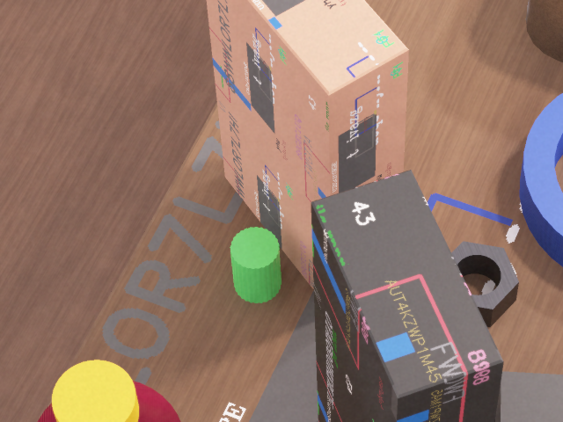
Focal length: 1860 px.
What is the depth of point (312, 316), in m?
0.84
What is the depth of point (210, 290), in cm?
84.6
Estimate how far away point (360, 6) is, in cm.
71.4
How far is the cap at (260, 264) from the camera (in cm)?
83.1
